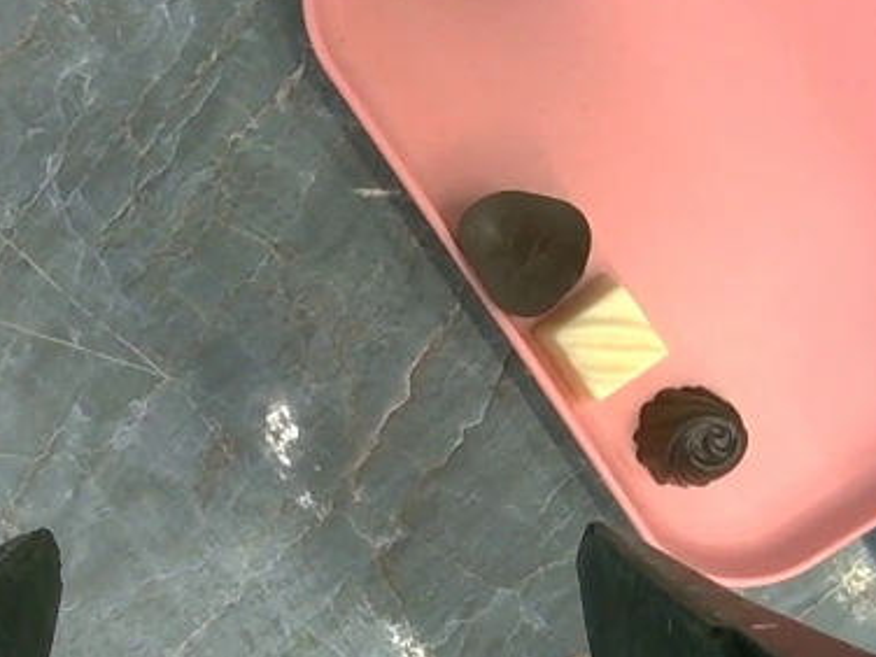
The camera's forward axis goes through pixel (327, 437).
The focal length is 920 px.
**From the gripper camera's point of view, where exactly is the dark swirl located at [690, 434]? Please answer with x, y, z in meters using the axes x right, y down, z forward.**
(0.097, -0.001, 0.244)

